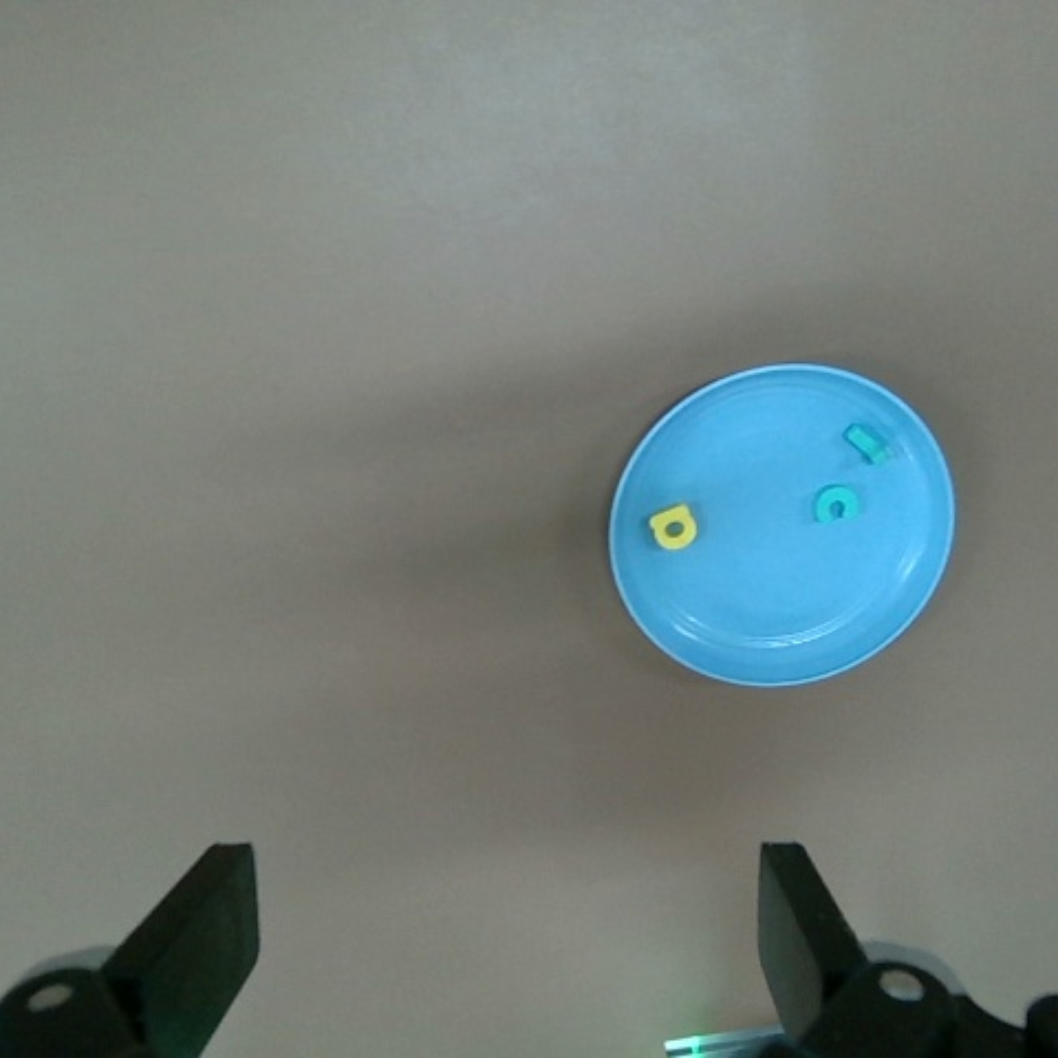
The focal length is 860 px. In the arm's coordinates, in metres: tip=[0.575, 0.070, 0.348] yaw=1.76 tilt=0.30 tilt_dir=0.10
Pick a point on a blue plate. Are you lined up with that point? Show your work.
Blue plate: pixel (768, 596)
Going straight down, the gripper lands at: (561, 416)
Gap right in the picture: about 0.125 m
Gap up in the picture: about -0.114 m
Picture right, in the arm's axes = (cos(yaw), sin(yaw)) = (cos(1.76), sin(1.76)) = (-0.188, 0.982)
Picture up, in the arm's axes = (-sin(yaw), cos(yaw)) = (-0.982, -0.188)
Move = gap right * picture right + gap up * picture up = 0.125 * (-0.188, 0.982) + (-0.114) * (-0.982, -0.188) = (0.088, 0.144) m
Target = tip + move = (0.575, 0.070) + (0.088, 0.144) = (0.663, 0.214) m
Length of the move = sqrt(0.088^2 + 0.144^2) = 0.169 m
Lined up (within 0.02 m)? 0.169 >= 0.02, so no
